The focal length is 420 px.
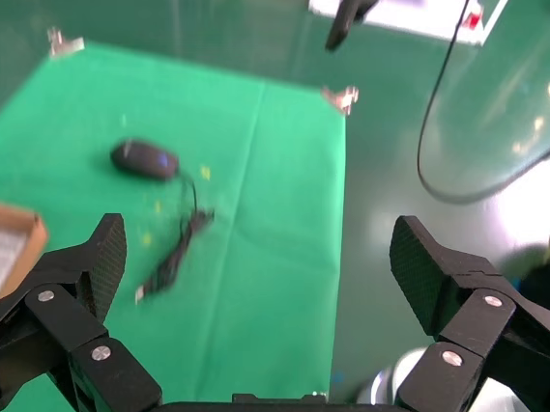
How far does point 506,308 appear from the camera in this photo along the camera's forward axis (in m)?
0.11

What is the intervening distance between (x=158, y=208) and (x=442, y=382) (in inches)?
22.70

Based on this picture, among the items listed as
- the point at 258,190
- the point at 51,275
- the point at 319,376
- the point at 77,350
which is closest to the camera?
the point at 77,350

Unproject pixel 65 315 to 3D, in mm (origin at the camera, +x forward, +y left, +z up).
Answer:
(94, 49, -26)

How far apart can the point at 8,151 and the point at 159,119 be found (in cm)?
25.5

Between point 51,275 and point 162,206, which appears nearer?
point 51,275

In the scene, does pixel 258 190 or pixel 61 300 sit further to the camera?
pixel 258 190

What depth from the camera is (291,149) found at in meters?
0.74

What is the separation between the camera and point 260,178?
2.252ft

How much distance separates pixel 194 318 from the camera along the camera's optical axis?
523 mm

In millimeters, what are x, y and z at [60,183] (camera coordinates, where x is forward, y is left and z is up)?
(619, 331, 34)

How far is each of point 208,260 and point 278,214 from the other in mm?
132

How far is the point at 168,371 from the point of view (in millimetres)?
475

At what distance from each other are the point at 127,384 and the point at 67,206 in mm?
589

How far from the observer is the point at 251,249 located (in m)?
0.60

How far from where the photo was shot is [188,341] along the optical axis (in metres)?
0.50

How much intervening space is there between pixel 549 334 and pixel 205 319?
1.514 ft

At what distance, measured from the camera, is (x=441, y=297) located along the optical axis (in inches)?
5.09

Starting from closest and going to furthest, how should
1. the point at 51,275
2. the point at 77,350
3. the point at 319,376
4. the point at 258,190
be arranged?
the point at 77,350, the point at 51,275, the point at 319,376, the point at 258,190

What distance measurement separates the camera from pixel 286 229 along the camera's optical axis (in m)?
0.63

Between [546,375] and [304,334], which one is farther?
[304,334]

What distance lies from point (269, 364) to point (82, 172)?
0.41 meters

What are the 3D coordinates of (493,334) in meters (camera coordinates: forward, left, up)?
(0.099, -0.048, -0.029)
